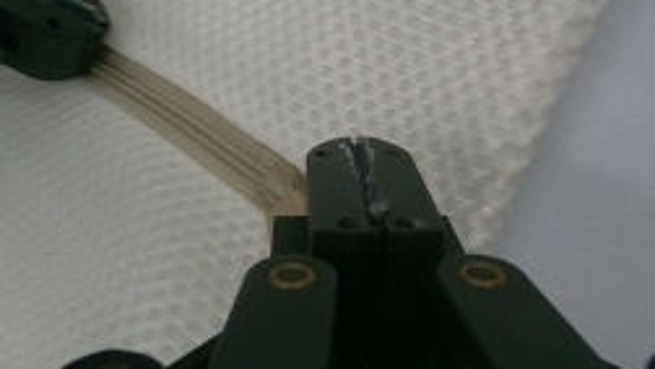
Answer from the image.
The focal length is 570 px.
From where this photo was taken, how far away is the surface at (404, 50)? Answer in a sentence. I'd estimate 0.113 m.
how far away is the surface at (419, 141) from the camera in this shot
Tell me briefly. 0.105 m from the camera.
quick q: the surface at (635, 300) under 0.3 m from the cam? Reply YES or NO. YES
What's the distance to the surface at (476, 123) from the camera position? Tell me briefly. 0.102 m or so.
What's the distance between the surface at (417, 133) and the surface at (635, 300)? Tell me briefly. roughly 0.050 m
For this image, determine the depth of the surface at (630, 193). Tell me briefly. Around 0.109 m.
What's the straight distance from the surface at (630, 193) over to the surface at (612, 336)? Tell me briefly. Around 0.027 m, point to point.
